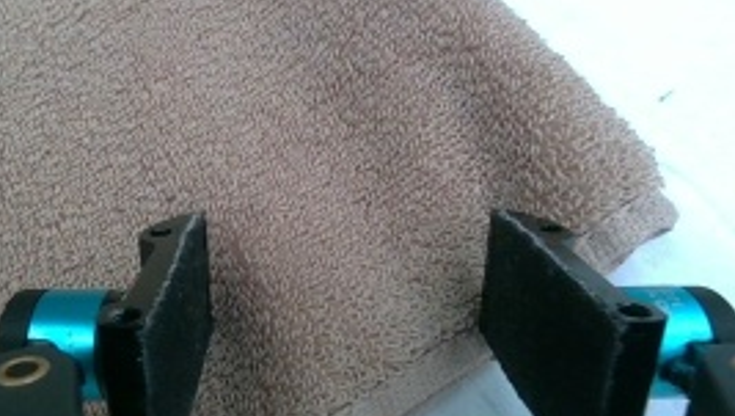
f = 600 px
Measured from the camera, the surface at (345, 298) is 96 millimetres away.
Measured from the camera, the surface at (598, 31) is 144 millimetres away.
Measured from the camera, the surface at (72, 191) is 112 millimetres away.
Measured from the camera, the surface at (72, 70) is 134 millimetres away.
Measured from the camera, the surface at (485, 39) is 117 millimetres away.
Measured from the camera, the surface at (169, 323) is 74 millimetres away.
